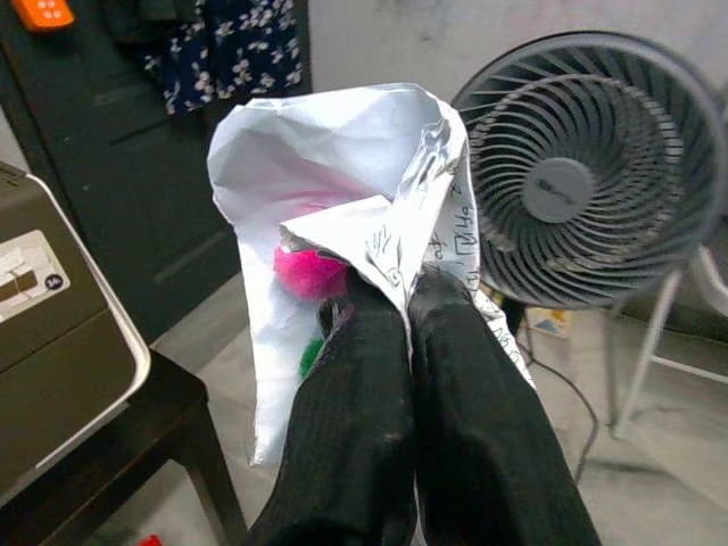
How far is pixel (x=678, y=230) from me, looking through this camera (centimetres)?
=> Pixel (x=678, y=230) sits about 41cm away.
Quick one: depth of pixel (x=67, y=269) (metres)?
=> About 0.37m from the camera.
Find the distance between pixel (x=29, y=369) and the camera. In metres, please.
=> Approximately 0.35m.
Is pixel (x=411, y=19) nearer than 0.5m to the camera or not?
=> No.
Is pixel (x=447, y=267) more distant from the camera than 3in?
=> Yes.
